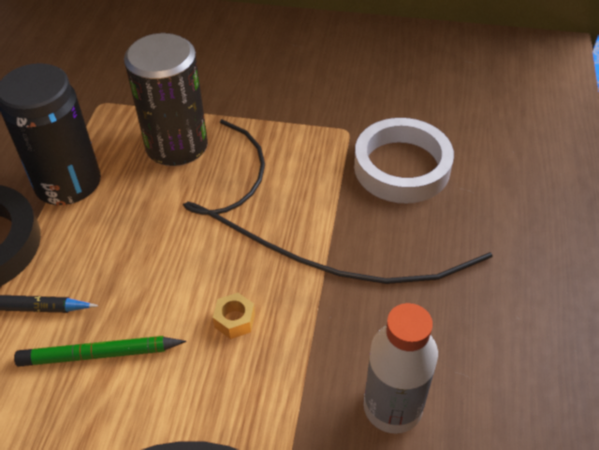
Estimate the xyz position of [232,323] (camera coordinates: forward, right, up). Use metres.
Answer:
(0.609, -0.056, -0.083)

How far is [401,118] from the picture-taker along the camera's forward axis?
76.4 centimetres

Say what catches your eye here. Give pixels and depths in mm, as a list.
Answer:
- can [168, 98]: 679 mm
- nut [229, 307]: 631 mm

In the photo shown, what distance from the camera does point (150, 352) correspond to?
23.78 inches

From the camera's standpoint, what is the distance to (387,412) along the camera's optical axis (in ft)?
1.782

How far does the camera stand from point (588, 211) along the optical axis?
711mm

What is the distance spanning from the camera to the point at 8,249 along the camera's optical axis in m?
0.653

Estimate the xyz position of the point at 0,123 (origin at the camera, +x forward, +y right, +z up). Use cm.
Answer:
(80.1, -32.9, 11.2)

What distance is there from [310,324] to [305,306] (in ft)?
0.065

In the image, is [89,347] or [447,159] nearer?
[89,347]

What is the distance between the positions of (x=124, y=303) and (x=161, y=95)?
0.636 ft

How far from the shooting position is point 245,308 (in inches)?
24.37

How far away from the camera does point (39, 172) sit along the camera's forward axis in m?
0.677

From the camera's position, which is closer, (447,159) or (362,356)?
(362,356)

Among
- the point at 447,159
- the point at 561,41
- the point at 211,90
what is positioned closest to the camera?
the point at 447,159

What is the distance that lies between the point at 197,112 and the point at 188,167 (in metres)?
0.065

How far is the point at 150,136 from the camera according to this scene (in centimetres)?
72.2

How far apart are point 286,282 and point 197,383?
123 millimetres
